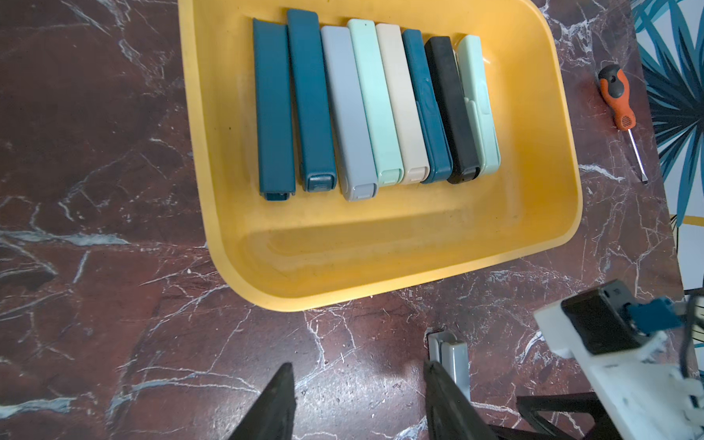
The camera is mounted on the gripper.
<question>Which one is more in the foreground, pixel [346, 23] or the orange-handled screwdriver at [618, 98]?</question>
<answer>pixel [346, 23]</answer>
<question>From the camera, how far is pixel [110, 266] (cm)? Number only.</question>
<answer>19.6</answer>
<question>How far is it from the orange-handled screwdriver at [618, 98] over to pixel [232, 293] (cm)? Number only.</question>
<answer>61.0</answer>
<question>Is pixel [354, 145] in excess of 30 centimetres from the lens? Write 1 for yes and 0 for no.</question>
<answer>0</answer>
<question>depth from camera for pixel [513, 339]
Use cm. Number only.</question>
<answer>31.3</answer>
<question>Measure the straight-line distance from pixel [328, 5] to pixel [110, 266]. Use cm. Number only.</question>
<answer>26.4</answer>
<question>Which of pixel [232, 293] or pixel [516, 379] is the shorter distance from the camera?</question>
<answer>pixel [232, 293]</answer>
